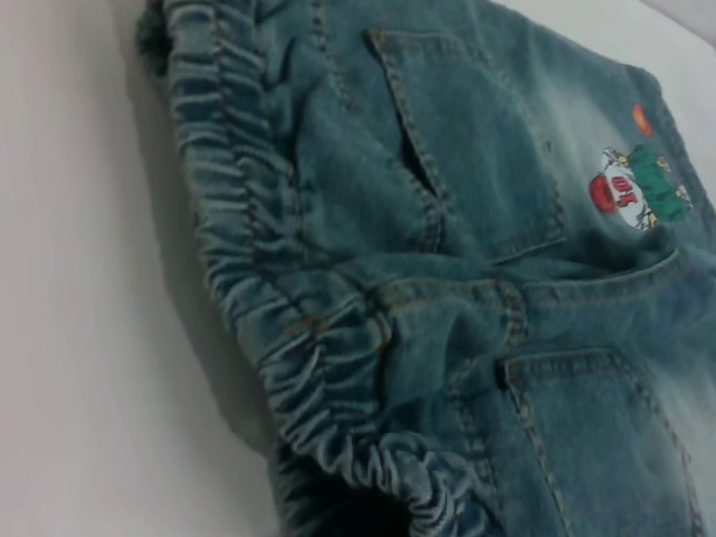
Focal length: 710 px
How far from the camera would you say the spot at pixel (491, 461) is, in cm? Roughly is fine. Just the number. 30
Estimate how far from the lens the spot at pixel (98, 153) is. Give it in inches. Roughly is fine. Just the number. 10
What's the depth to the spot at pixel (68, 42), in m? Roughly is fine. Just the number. 0.25
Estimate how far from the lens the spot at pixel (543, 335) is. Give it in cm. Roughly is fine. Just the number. 33
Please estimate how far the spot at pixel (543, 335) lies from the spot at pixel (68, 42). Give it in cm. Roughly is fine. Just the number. 23
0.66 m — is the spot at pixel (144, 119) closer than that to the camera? Yes
